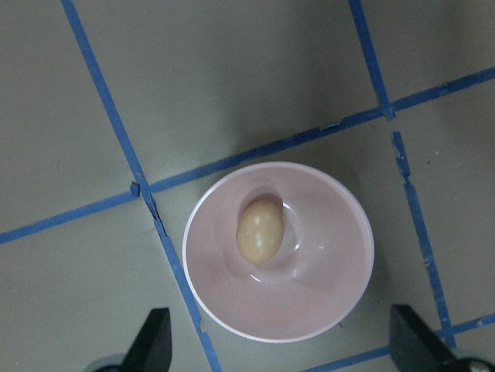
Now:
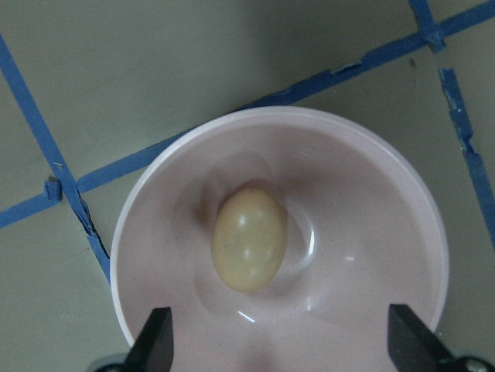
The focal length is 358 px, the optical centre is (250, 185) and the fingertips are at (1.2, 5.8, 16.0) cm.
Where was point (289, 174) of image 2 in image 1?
[287, 193]
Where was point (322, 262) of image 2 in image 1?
[305, 248]
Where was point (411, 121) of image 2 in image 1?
[371, 162]
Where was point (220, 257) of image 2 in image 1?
[242, 242]
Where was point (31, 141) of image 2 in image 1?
[122, 158]
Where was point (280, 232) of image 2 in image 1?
[279, 228]
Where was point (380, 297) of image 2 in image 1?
[338, 272]
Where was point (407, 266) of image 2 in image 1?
[354, 254]
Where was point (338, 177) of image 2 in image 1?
[317, 197]
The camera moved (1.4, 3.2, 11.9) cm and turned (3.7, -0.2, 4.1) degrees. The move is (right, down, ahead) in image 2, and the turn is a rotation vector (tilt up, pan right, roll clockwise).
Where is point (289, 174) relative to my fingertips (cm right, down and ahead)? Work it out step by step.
In image 1: (287, 193)
Lens distortion: small
Without the rotation = (287, 193) rotated by (-3.7, 0.2, -4.1) degrees = (290, 213)
Parallax in y = 213 - 174 = 39 px
Pixels from centre = 213 - 185 = 28 px
Depth = (focal length * move down - pixels from centre * move ahead) / parallax = (358 * 3.2 - 28 * 11.9) / 39 = (1145.6 - 333.2) / 39 = 812.4 / 39 = 20.8 cm
Right of the camera = (x - centre x) * depth / focal length = (289 - 250) * 20.8 / 358 = 2.3 cm
Down from the camera = (y - centre y) * depth / focal length = (174 - 185) * 20.8 / 358 = -0.6 cm
From the fingertips = (right, down, depth) - fingertips = (2.3, -0.6, 20.8) - (1.2, 5.8, 16.0) = (1.1, -6.4, 4.8) cm
Between the fingers? no
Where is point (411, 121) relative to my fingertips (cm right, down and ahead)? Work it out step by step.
In image 1: (371, 162)
Lens distortion: small
Without the rotation = (371, 162) rotated by (-3.7, 0.2, -4.1) degrees = (371, 177)
Parallax in y = 177 - 121 = 56 px
Pixels from centre = 177 - 185 = -8 px
Depth = (focal length * move down - pixels from centre * move ahead) / parallax = (358 * 3.2 - (-8) * 11.9) / 56 = (1145.6 - (-95.2)) / 56 = 1240.8 / 56 = 22.2 cm
Right of the camera = (x - centre x) * depth / focal length = (411 - 250) * 22.2 / 358 = 10.0 cm
Down from the camera = (y - centre y) * depth / focal length = (121 - 185) * 22.2 / 358 = -4.0 cm
From the fingertips = (right, down, depth) - fingertips = (10.0, -4.0, 22.2) - (1.2, 5.8, 16.0) = (8.8, -9.8, 6.2) cm
Between the fingers? no
